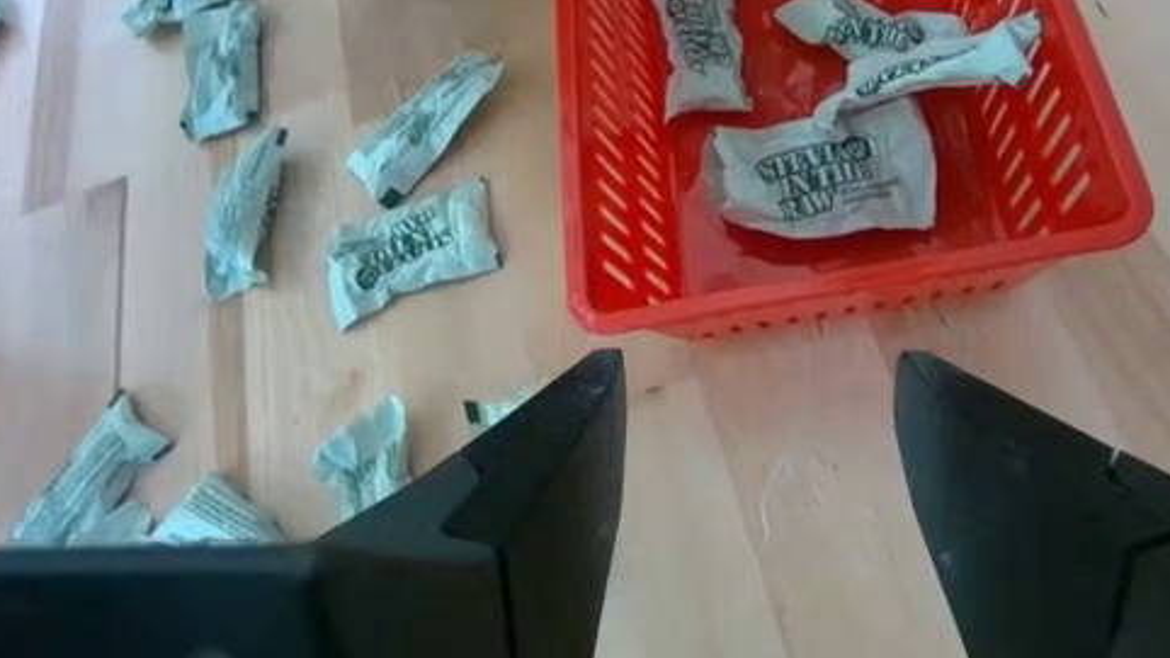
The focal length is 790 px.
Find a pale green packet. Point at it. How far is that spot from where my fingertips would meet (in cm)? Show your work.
Where the fingertips would meet: pixel (764, 384), depth ≈ 11.0 cm
Pale green packet: pixel (243, 200), depth ≈ 24.7 cm
Ahead = object depth - fingertip depth = 24.7 - 11.0 = 13.7 cm
Right of the fingertips ≈ -15.2 cm
Down from the fingertips ≈ -3.4 cm
Straight-line distance = sqrt(ahead^2 + right^2 + down^2) = sqrt(13.7^2 + (-15.2)^2 + (-3.4)^2) = 20.7 cm
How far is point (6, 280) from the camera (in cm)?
27.1
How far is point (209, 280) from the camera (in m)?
0.25
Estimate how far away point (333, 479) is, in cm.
21.2
